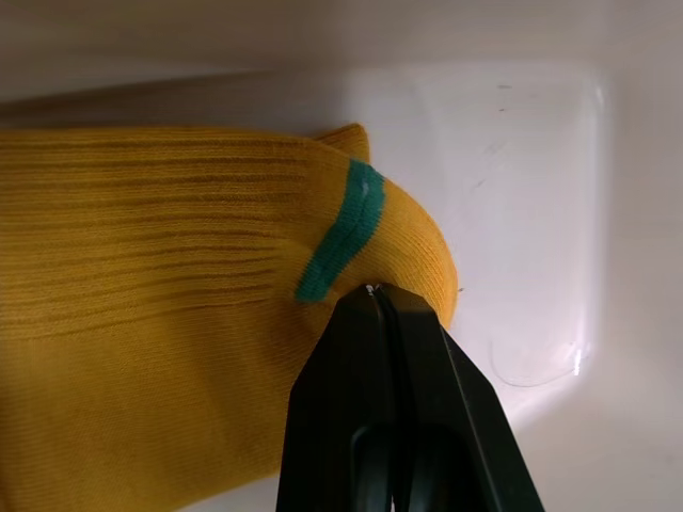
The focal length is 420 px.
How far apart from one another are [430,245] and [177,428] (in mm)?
75

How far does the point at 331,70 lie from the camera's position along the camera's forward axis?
0.100m

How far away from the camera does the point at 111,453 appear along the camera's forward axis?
0.094 m

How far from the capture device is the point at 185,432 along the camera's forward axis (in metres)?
0.099

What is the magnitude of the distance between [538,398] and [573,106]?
0.130 m

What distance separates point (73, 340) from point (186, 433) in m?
0.034

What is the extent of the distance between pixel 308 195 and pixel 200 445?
67 millimetres

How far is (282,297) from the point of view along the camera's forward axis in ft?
0.314

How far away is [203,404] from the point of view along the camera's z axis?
0.326ft

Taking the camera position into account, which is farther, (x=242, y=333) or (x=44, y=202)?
(x=242, y=333)

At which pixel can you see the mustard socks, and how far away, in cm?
[161, 288], 8.7 cm

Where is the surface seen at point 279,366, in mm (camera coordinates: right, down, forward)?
(-15, 27, 102)

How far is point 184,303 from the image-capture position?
3.53 inches

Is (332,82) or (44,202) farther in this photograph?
(332,82)

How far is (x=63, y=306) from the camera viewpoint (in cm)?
8.0

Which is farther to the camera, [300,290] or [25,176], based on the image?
[300,290]

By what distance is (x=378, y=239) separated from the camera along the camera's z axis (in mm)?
94

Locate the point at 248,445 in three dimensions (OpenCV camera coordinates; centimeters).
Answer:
(-2.3, 4.8, 10.6)
